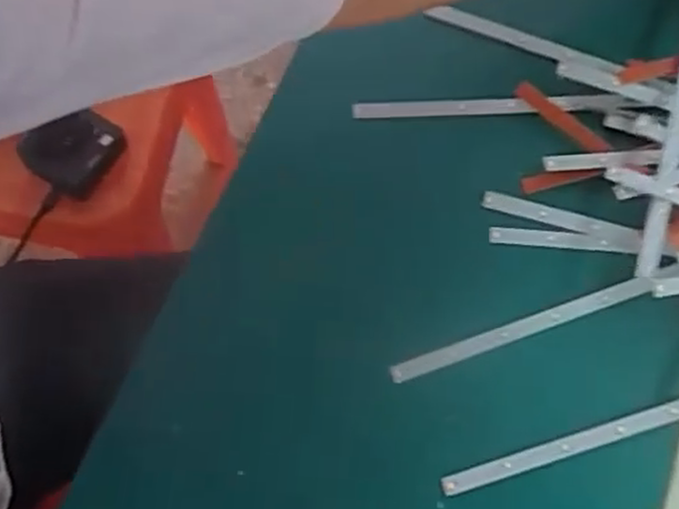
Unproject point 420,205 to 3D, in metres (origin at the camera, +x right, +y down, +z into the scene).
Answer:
(0.051, -0.030, 0.459)

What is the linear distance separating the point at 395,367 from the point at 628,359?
13.6 centimetres

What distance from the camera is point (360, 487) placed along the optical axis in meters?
0.400

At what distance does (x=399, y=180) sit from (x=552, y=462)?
188 mm

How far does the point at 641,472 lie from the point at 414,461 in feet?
0.414

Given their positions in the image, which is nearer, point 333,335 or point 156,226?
point 333,335

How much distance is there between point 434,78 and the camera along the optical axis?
48.4 centimetres

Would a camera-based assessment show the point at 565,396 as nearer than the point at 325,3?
No

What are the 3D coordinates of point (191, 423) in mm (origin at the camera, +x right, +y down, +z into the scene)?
(-82, 94, 407)

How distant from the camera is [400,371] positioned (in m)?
0.419

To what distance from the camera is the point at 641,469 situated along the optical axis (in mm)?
409

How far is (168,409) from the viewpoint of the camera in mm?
408

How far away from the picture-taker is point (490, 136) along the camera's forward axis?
476mm

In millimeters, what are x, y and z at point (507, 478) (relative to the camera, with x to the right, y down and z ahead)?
(92, 122, 402)

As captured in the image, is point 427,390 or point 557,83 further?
point 557,83

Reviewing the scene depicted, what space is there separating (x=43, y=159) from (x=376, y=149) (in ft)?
1.326

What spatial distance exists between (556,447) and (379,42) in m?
0.275

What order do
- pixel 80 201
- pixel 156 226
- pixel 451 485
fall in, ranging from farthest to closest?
pixel 156 226 > pixel 80 201 > pixel 451 485

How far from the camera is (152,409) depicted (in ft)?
1.337

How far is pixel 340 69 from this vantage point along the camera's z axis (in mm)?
475

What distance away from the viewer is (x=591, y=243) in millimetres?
454

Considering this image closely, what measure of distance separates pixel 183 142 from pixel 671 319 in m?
1.013

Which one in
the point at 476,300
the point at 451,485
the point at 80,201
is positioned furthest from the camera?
the point at 80,201
